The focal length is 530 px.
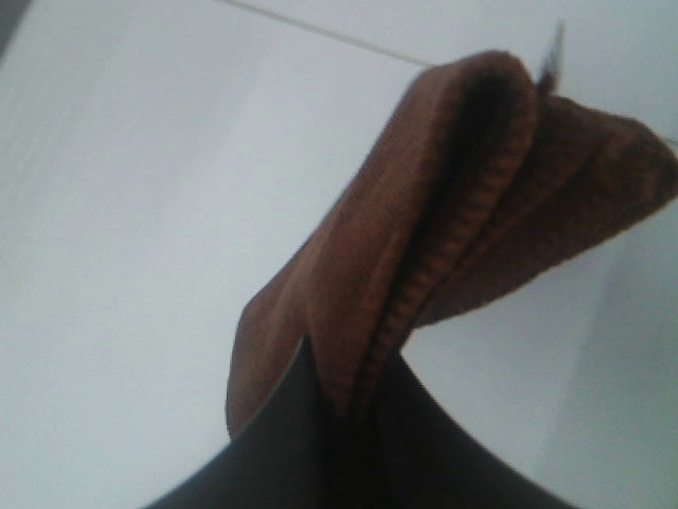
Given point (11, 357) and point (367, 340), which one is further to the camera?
point (11, 357)

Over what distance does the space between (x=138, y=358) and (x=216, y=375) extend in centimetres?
6.2

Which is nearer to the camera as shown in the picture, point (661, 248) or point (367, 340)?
point (367, 340)

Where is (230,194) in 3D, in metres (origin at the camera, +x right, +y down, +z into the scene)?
(-0.083, -0.032, 0.404)

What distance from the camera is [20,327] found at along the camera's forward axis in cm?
41.4

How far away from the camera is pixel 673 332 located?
0.337 m

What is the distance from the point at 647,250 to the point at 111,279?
380 millimetres

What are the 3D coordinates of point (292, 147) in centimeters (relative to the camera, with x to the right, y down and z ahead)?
(-3.5, -6.7, 40.2)

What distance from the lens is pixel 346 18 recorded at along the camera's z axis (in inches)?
16.22

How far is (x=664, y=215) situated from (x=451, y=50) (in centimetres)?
18.4

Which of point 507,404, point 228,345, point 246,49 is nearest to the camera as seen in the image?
point 507,404

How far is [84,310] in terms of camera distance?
0.407 m

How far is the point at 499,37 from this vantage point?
15.29 inches

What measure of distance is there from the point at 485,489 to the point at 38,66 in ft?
1.665

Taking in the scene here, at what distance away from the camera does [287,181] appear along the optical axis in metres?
0.398

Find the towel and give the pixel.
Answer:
(445,244)

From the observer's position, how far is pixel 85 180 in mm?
427

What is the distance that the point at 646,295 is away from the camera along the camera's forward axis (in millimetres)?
344
